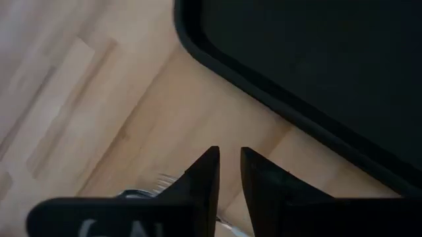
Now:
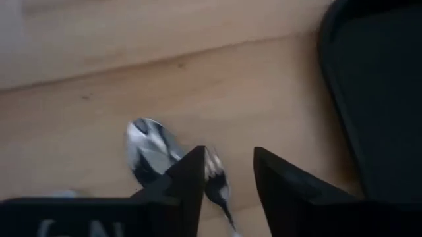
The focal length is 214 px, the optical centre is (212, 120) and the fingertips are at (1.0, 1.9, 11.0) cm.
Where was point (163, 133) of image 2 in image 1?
[140, 193]
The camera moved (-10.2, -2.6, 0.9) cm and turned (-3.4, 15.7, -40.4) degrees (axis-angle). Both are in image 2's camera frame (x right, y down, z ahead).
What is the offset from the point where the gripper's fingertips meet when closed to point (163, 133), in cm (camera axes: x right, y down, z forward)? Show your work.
Match in image 1: (140, 193)
Lens distortion: small
Without the rotation = (140, 193) rotated by (3.4, -15.7, 40.4) degrees = (39, 95)
Parallax in x = 39 − 163 = -124 px
Pixels from centre = 39 − 212 = -173 px
Depth = (focal length × move right − pixels from centre × move ahead) ÷ parallax = (214 × (-10.2) − (-173) × 0.9) ÷ (-124) = (-2182.8 − (-155.7)) ÷ (-124) = -2027.1 ÷ (-124) = 16.3 cm
Right of the camera = (x − centre x) × depth ÷ focal length = (163 − 212) × 16.3 ÷ 214 = -3.7 cm
Down from the camera = (y − centre y) × depth ÷ focal length = (133 − 120) × 16.3 ÷ 214 = 1.0 cm
Offset = (right, down, depth) − fingertips = (-3.7, 1.0, 16.3) − (1.0, 1.9, 11.0) = (-4.7, -0.9, 5.3) cm
Between the fingers? no
